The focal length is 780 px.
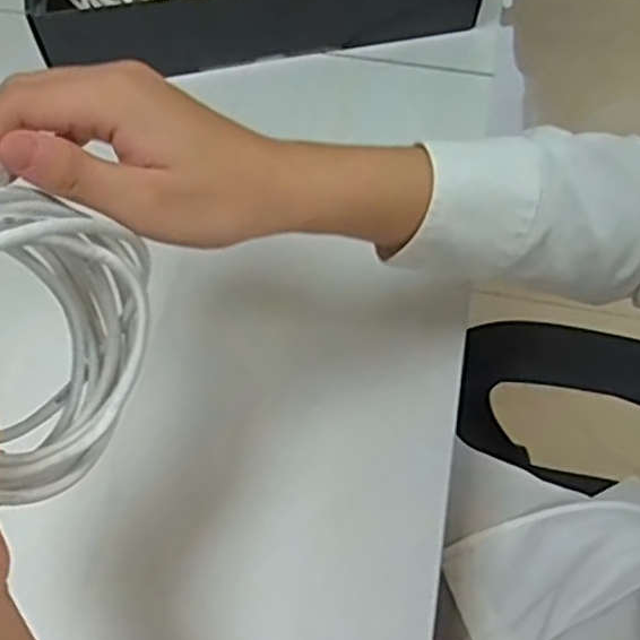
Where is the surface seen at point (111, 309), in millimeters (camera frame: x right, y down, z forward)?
(-94, -5, 346)

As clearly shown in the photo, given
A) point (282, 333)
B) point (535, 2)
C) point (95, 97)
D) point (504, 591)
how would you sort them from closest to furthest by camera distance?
point (95, 97)
point (282, 333)
point (504, 591)
point (535, 2)

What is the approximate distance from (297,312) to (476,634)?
0.255 meters

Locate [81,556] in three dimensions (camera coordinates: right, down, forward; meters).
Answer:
(-0.134, 0.133, 0.442)

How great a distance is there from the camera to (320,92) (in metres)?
0.617

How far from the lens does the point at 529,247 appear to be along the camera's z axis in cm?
39.5

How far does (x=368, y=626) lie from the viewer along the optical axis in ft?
1.476

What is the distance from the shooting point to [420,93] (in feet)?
2.015

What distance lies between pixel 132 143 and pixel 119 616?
0.895ft

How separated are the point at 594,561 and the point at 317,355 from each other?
24.7cm

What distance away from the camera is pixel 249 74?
60.7 cm

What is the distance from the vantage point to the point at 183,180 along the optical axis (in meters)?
0.306

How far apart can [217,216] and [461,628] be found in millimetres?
382

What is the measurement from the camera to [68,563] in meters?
0.439

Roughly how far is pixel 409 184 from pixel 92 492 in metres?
0.256

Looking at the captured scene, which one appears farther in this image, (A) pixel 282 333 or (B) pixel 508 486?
(B) pixel 508 486

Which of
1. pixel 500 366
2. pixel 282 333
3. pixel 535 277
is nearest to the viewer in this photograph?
pixel 535 277

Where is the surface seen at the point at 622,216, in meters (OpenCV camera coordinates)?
(0.154, -0.053, 0.398)

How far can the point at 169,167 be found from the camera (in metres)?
0.302

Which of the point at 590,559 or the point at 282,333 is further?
the point at 590,559

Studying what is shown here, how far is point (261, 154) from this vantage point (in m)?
0.327

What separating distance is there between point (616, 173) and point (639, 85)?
1603 mm

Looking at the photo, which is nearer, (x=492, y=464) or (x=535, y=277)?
(x=535, y=277)
